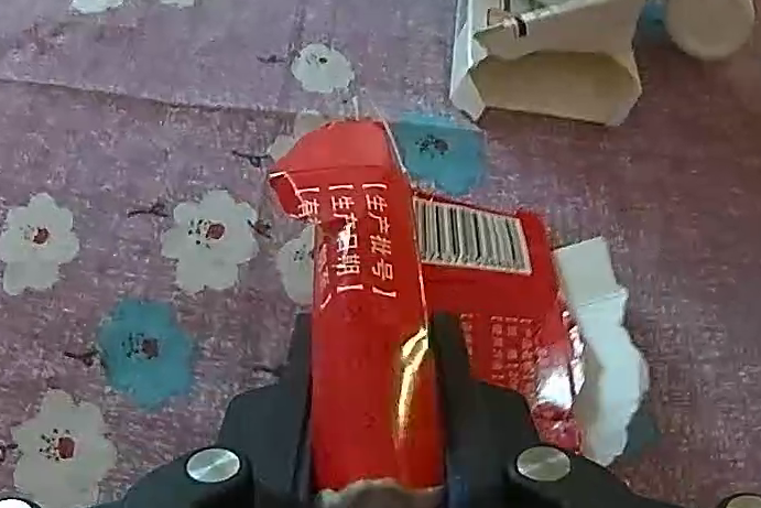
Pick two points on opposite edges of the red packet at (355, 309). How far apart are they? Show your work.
Actual size ~ 1.8 cm
Endpoints: (311, 316), (424, 299)
Size in the image = sqrt((424 - 311)**2 + (316 - 299)**2) = 114 px
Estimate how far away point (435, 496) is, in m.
0.080
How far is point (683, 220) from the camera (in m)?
0.169
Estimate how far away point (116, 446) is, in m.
0.118
